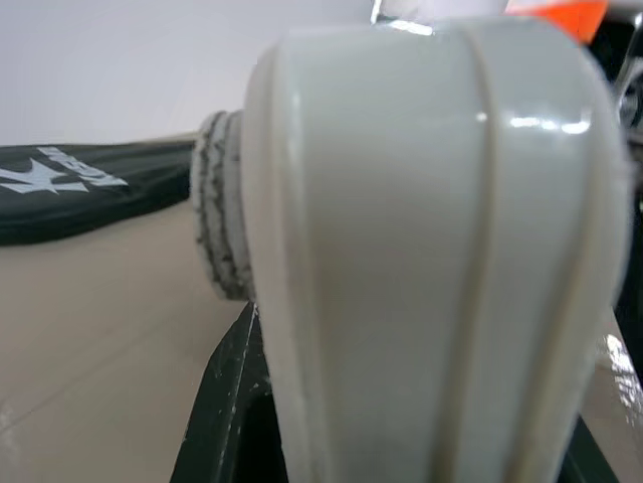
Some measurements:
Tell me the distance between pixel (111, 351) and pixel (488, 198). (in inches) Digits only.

11.6

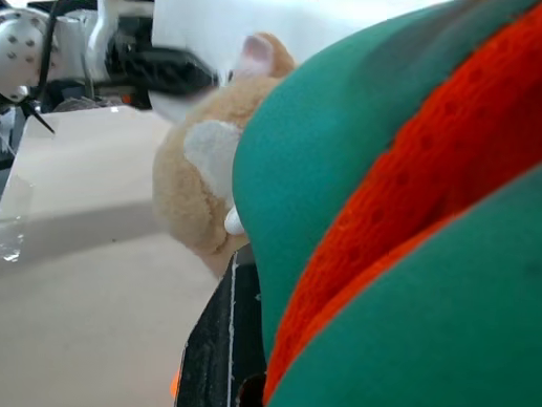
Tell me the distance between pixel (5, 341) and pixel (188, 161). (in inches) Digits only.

10.3

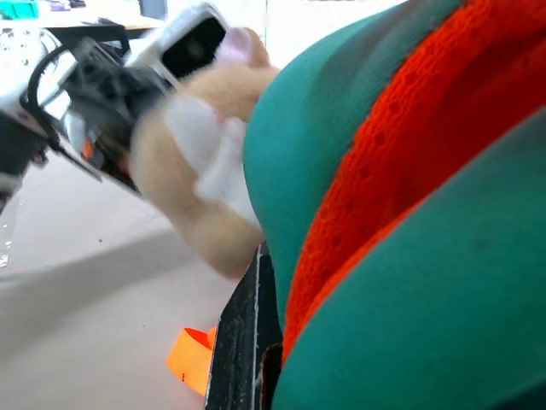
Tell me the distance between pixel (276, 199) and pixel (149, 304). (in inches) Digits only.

9.9

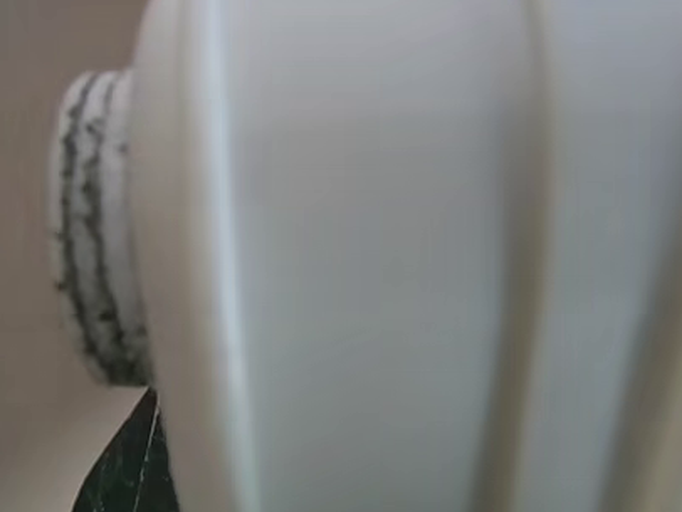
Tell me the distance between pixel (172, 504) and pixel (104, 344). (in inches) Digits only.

0.7

